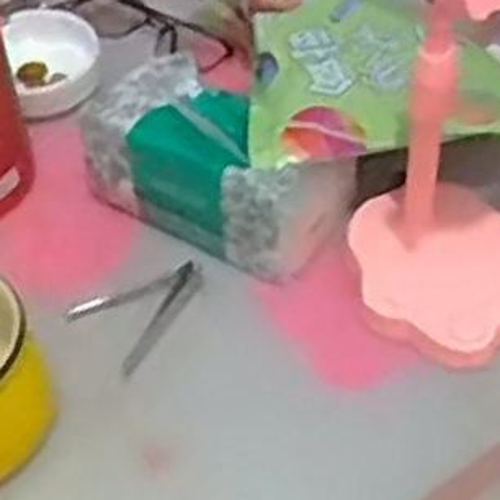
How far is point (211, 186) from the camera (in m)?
0.630
